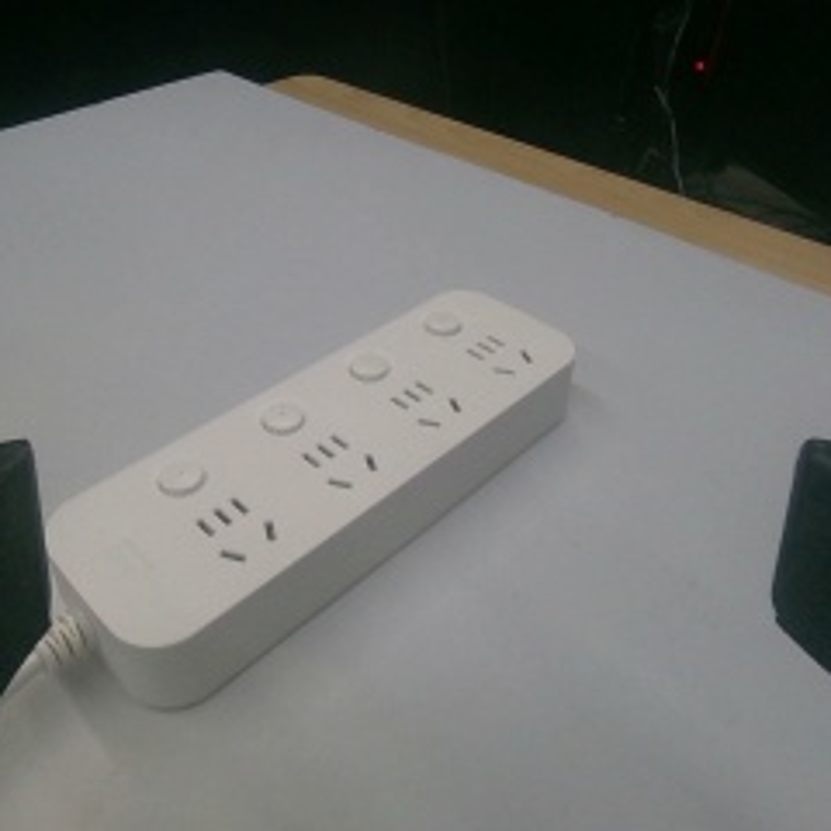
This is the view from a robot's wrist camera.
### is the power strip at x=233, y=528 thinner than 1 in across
No.

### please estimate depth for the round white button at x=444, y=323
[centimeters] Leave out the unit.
30.5

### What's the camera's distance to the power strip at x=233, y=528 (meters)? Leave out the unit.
0.227

